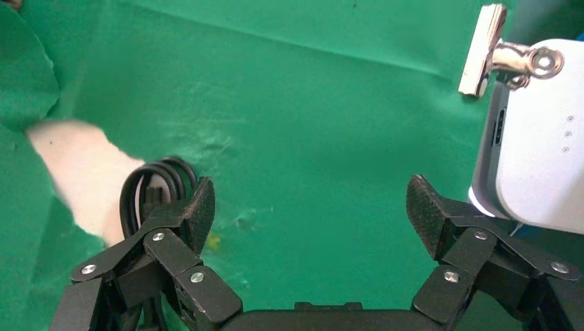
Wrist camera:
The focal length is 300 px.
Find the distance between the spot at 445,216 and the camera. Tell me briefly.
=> About 118 millimetres.
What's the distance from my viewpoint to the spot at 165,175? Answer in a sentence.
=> I'd estimate 240 millimetres.
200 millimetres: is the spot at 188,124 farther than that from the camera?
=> Yes.
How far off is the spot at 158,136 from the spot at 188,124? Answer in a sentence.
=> The distance is about 27 millimetres.
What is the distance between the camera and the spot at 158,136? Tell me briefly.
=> Approximately 253 millimetres.
